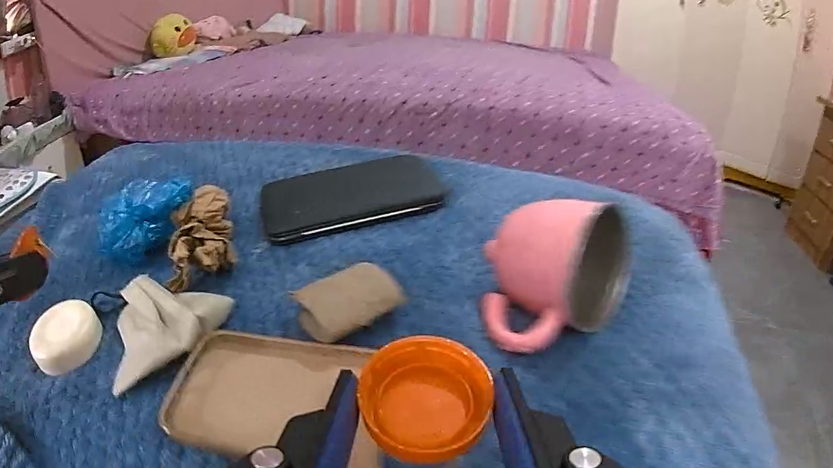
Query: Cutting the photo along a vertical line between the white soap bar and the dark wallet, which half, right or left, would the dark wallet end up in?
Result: right
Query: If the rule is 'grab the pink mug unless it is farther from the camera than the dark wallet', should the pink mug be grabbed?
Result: yes
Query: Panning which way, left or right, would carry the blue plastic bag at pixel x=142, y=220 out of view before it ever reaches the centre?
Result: right
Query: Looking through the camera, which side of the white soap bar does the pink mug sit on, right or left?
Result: right
